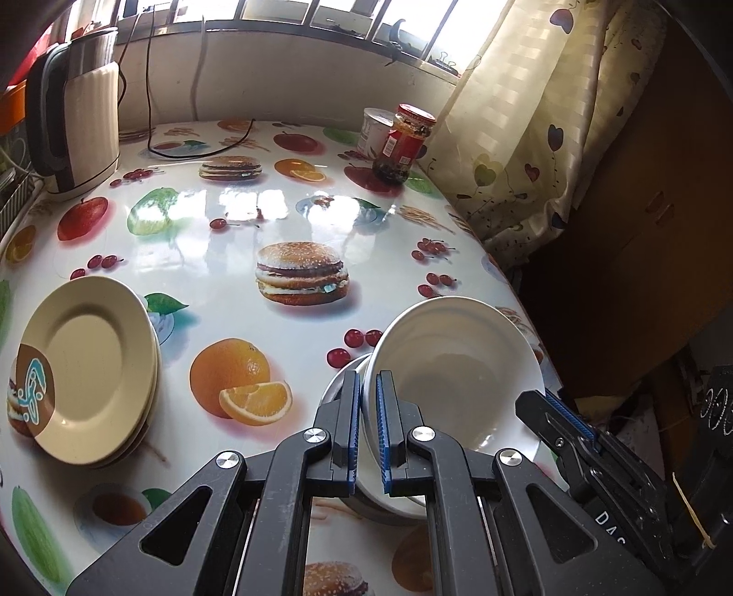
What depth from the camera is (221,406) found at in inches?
7.01

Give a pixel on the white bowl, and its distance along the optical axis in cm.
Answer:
[458,372], 16.1 cm

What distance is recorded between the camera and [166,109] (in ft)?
1.165

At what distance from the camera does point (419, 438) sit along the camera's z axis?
7.5 centimetres

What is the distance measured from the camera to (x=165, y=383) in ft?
0.553

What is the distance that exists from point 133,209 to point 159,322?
0.172 metres

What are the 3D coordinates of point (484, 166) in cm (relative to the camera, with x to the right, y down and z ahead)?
(26.1, -30.5, 51.4)

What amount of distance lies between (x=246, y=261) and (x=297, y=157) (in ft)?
0.815

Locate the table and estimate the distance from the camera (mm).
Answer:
[220,275], 238 mm

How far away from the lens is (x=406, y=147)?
392 mm

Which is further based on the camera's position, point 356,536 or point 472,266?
point 472,266

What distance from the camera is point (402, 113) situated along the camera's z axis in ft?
1.165

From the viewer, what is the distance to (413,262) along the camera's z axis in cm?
34.3

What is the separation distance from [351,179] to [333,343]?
29.2 centimetres

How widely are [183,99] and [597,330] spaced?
134.3cm

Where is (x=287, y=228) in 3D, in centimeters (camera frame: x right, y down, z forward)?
(-8.7, -9.0, 30.3)

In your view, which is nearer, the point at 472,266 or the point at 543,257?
the point at 472,266

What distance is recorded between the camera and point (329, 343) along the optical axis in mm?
241

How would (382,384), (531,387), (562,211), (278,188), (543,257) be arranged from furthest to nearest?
1. (543,257)
2. (562,211)
3. (278,188)
4. (531,387)
5. (382,384)
